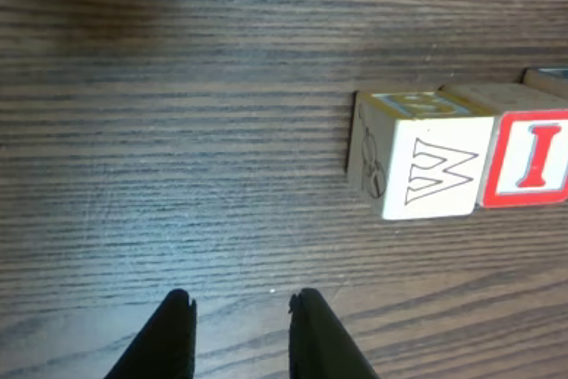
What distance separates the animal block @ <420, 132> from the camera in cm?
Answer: 12.6
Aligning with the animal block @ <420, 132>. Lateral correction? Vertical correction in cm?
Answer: right by 5.0, then up by 2.0
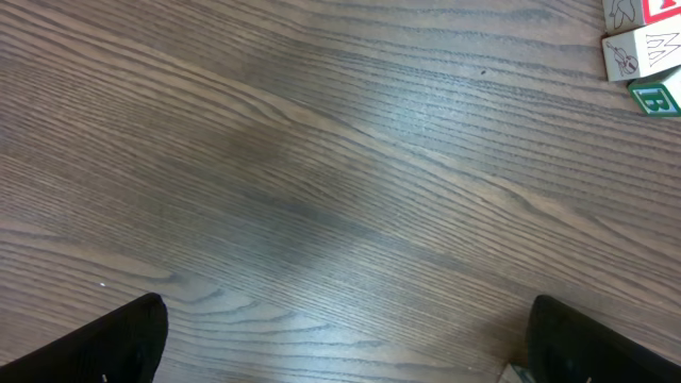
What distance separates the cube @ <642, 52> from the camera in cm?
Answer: 21.8
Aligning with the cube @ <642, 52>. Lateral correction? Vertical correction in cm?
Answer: right by 19.1, then up by 5.6
